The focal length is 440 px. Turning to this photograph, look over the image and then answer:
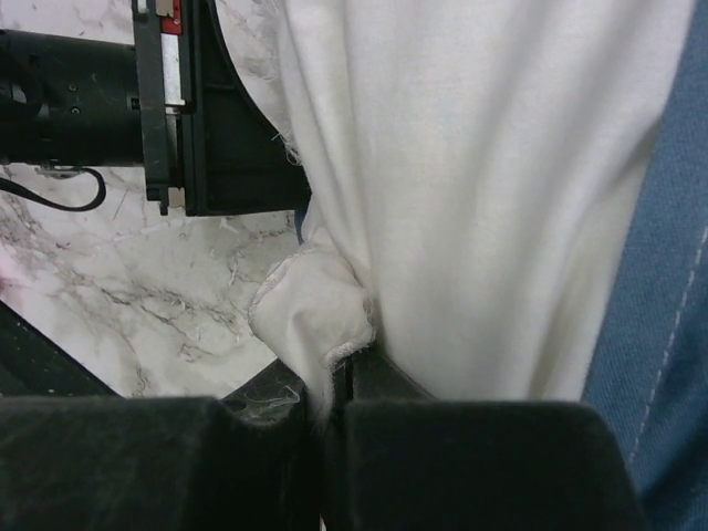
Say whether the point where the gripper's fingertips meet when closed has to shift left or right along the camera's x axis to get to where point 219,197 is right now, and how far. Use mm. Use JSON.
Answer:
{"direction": "left", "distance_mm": 63}

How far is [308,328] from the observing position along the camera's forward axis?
10.6 centimetres

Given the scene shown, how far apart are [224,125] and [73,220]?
0.813 ft

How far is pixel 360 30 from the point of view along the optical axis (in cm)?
10.6

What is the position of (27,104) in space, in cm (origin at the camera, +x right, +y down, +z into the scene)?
(-13.2, -6.5, 17.3)

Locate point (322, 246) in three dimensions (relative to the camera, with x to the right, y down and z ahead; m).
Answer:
(-0.010, -0.006, 0.129)

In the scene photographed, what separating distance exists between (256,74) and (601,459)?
379mm

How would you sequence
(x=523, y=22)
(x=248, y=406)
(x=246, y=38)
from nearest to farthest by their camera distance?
(x=248, y=406) < (x=523, y=22) < (x=246, y=38)

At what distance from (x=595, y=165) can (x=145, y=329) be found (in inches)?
14.36

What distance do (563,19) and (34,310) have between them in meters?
0.452

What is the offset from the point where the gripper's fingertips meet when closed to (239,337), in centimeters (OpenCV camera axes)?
(-8.8, 3.9, 20.6)

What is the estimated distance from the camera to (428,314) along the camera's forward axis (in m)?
0.111

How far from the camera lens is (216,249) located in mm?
359

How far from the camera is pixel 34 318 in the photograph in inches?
15.17

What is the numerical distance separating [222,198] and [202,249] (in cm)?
15.1

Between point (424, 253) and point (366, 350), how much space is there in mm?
28

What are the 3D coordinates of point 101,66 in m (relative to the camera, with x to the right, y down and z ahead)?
(-0.109, -0.085, 0.183)

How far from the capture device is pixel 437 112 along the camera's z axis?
4.07 inches

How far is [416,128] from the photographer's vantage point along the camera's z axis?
0.105 meters

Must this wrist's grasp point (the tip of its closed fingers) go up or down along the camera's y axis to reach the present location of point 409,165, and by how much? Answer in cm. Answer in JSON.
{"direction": "up", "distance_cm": 4.3}

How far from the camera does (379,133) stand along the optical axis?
0.109 metres

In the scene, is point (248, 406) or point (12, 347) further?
point (12, 347)

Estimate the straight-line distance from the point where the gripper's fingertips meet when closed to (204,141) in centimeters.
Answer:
11.7

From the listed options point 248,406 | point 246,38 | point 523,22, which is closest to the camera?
point 248,406

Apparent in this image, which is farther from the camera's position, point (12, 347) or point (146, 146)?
point (12, 347)

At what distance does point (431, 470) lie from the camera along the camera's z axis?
1.22 inches

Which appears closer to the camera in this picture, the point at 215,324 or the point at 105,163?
the point at 105,163
